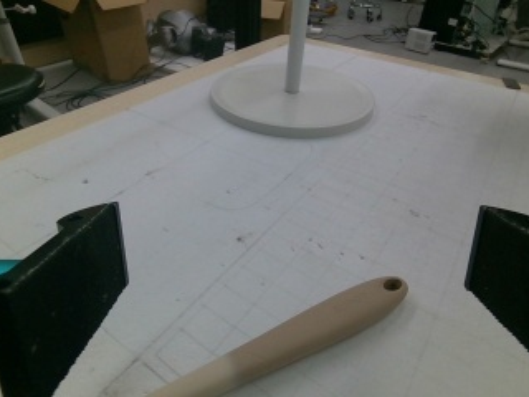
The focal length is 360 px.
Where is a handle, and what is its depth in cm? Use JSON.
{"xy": [356, 310], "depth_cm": 20.5}
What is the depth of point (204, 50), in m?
2.350
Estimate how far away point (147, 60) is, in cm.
218.3
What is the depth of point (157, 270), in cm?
24.0
